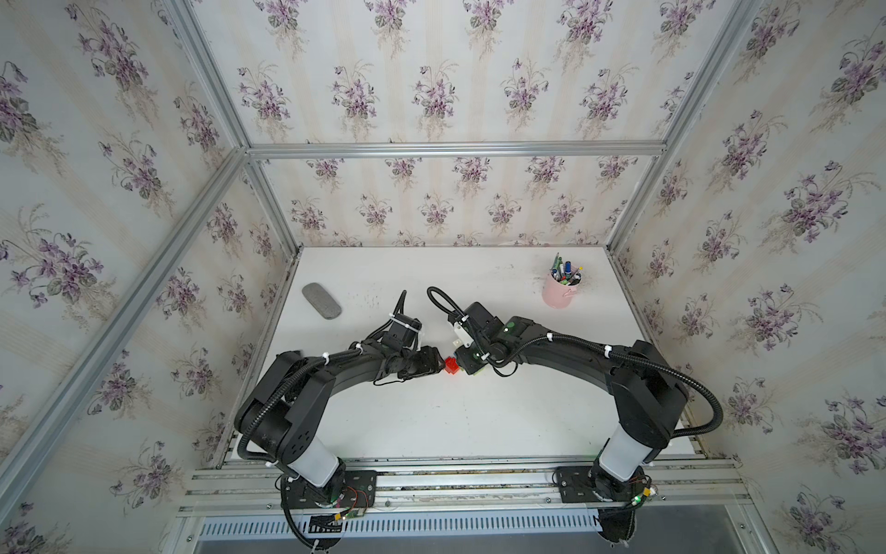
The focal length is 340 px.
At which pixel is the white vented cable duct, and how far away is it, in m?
(271, 524), 0.701 m
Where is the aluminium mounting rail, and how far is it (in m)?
(471, 483), 0.761 m
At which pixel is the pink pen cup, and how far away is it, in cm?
(559, 287), 98.1 cm
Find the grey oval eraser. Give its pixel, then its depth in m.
(313, 292), 1.049 m
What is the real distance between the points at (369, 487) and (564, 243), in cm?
100.1
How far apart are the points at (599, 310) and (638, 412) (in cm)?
66.6
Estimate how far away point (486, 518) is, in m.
0.71
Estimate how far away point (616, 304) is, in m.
1.08
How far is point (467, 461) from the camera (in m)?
0.80
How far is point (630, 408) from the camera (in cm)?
46.2
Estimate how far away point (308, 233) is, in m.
1.20
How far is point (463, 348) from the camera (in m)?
0.79
